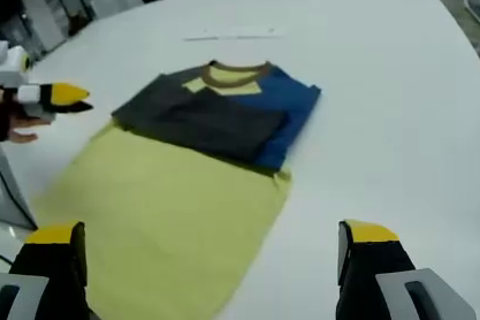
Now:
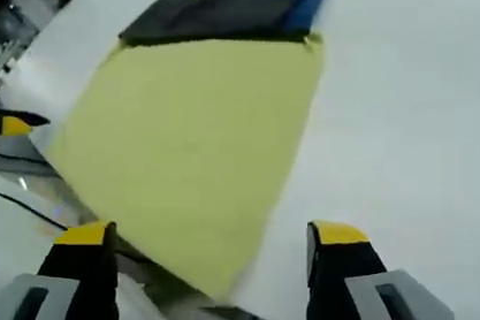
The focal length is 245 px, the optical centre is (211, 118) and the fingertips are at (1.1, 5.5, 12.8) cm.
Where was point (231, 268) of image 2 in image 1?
out of view
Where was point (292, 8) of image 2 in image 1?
[272, 135]
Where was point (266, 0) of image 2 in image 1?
[252, 116]
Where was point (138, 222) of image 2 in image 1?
[105, 299]
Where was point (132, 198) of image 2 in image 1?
[103, 279]
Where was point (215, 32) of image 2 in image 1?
[197, 145]
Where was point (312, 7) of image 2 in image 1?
[291, 135]
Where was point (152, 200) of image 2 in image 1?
[119, 287]
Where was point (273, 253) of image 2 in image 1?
out of view
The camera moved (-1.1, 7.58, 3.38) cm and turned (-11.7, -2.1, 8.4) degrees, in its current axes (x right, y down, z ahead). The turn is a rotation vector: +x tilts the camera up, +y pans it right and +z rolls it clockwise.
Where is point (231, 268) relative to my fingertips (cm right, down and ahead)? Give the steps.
Same point in image 1: out of view, so can't triangulate
Depth ≈ 14.2 cm
Right of the camera ≈ 1.3 cm
Down from the camera ≈ 10.1 cm
From the fingertips = (right, down, depth) - fingertips = (1.3, 10.1, 14.2) - (1.1, 5.5, 12.8) = (0.2, 4.6, 1.4) cm
Between the fingers? no
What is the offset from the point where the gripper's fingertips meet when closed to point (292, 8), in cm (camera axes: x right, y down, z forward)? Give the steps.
Same point in image 1: (272, 135)
Lens distortion: too large to triangulate
Depth ≈ 24.8 cm
Right of the camera ≈ 9.3 cm
Down from the camera ≈ -12.6 cm
From the fingertips = (right, down, depth) - fingertips = (9.3, -12.6, 24.8) - (1.1, 5.5, 12.8) = (8.2, -18.1, 12.0) cm
Between the fingers? no
